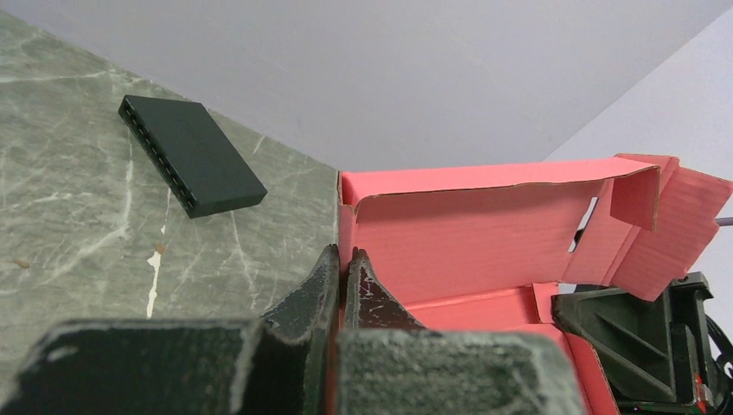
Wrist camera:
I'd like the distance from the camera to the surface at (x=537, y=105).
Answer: about 69.6 cm
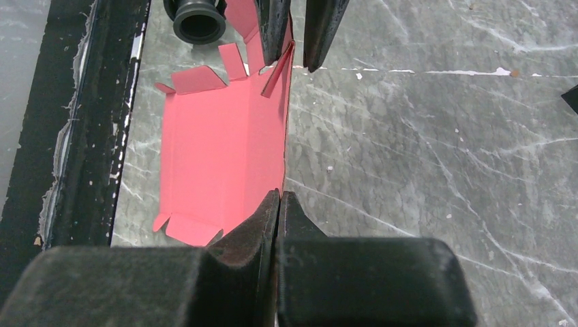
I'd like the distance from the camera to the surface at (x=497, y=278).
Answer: about 29.0 cm
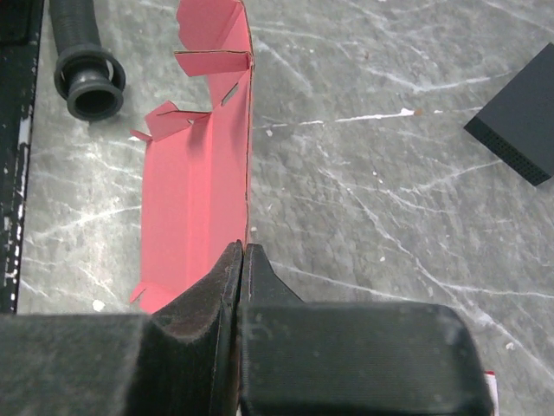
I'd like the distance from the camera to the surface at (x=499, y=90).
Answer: about 46.4 cm
